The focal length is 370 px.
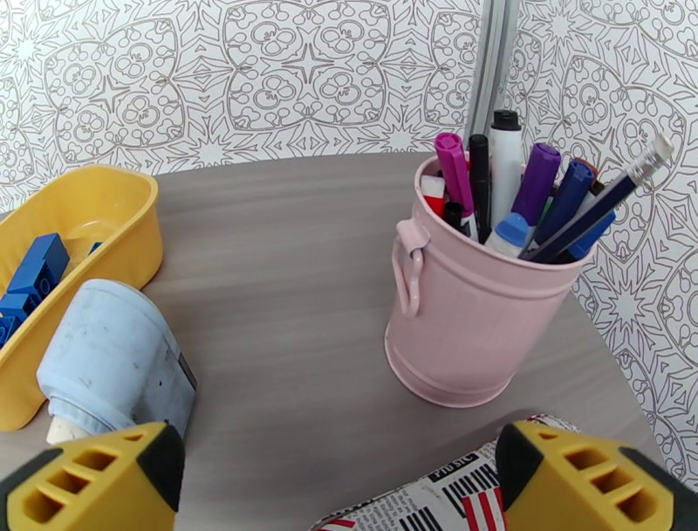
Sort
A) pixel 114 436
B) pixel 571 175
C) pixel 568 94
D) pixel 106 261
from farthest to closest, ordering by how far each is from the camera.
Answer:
1. pixel 568 94
2. pixel 106 261
3. pixel 571 175
4. pixel 114 436

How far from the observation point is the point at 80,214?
0.935ft

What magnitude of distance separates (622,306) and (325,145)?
1.277ft

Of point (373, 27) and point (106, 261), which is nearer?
point (106, 261)

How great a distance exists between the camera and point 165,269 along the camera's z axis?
0.880 ft

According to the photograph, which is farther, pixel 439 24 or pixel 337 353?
pixel 439 24

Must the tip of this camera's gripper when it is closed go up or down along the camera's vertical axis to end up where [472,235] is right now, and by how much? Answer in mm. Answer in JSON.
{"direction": "up", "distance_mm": 65}

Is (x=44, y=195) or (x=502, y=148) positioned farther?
(x=44, y=195)

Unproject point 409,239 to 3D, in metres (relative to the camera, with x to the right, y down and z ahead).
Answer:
(0.026, -0.012, 0.153)

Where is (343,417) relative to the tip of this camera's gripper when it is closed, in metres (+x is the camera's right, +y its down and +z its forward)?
(-0.005, 0.032, 0.101)

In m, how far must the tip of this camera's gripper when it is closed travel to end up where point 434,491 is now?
0.07

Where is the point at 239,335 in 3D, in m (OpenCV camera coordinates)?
(-0.069, 0.043, 0.228)

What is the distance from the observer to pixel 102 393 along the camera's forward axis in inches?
4.27

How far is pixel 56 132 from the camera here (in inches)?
12.57

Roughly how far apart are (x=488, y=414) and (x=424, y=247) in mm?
114

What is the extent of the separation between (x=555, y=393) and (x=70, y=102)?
1.843 ft

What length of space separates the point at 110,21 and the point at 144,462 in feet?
1.43

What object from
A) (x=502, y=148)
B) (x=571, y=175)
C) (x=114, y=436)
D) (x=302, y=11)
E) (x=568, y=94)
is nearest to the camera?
(x=114, y=436)

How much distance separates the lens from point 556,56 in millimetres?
303

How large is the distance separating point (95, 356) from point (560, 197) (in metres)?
0.20

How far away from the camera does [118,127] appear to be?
0.35m

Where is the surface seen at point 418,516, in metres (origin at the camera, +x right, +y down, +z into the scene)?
(0.029, 0.102, 0.123)

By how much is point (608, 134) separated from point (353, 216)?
26.9 cm

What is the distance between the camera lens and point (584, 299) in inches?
12.89

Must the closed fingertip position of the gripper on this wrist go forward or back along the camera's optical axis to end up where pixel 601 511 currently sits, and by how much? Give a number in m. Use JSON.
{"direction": "back", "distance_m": 0.047}

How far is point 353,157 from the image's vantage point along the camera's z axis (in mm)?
422

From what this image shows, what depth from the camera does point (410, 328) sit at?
0.595 feet
